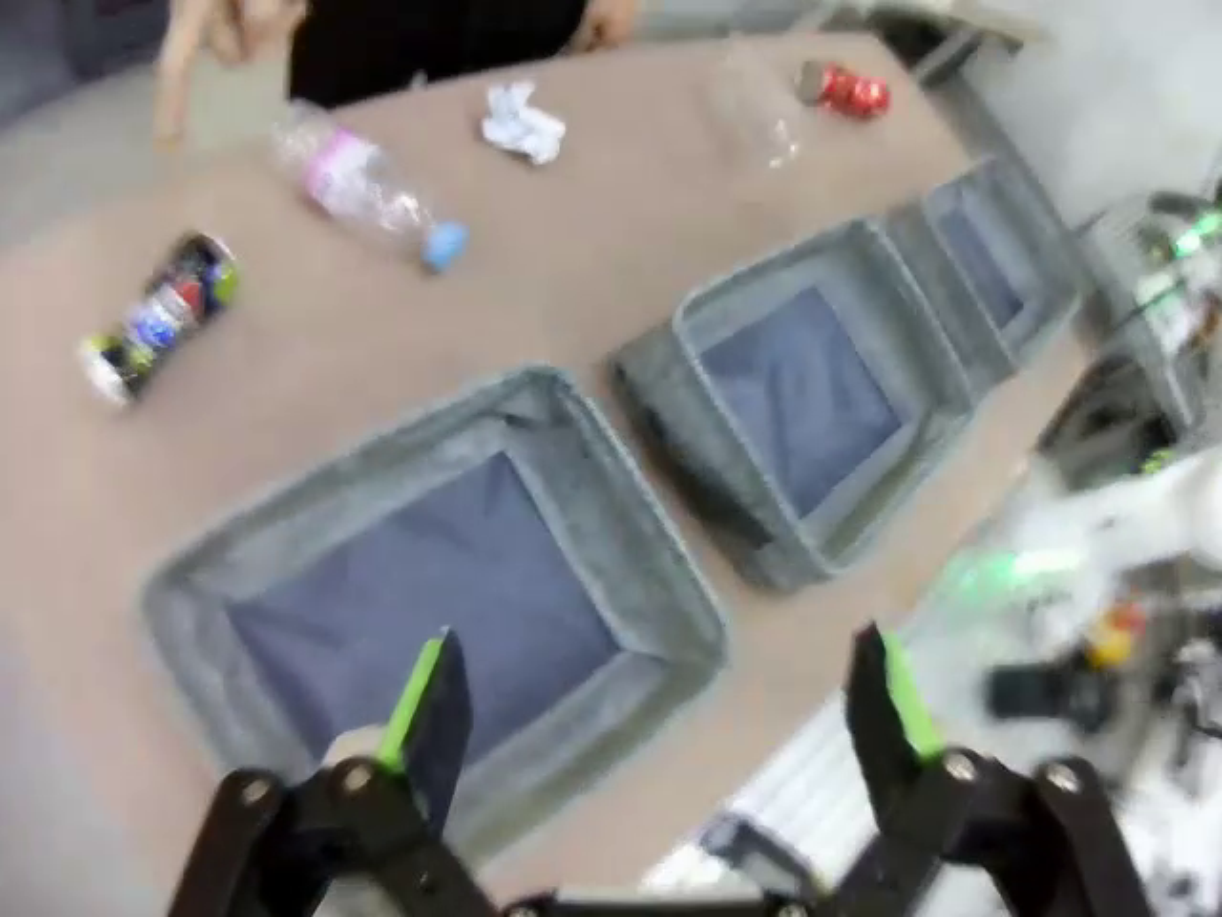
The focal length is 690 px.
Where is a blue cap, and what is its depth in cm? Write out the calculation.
Location: (443, 247)
Edges: (424, 262), (462, 224)
Apparent span = √((462 − 424)² + (262 − 224)²) = 54 px
True span ≈ 3.7 cm
Distance = focal length × true span ÷ apparent span = 690 × 3.7 ÷ 54 = 47.3 cm
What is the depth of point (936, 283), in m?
0.638
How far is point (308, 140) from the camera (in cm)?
40.4
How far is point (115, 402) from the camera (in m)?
0.357
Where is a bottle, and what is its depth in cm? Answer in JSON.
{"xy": [346, 172], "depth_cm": 41.1}
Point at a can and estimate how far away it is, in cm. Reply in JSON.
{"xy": [193, 287], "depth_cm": 35.2}
